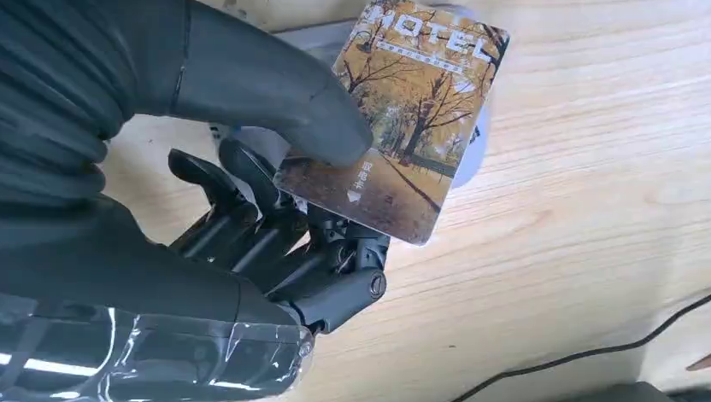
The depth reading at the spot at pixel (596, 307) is 12.2 inches.
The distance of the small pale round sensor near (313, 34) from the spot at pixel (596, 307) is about 12.3 inches.
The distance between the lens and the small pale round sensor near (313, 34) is 6.7 inches.
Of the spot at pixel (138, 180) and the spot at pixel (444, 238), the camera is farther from the spot at pixel (444, 238).
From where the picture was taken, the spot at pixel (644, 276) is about 11.7 inches away.
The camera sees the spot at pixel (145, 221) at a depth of 8.2 inches.
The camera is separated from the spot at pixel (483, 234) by 9.9 inches.
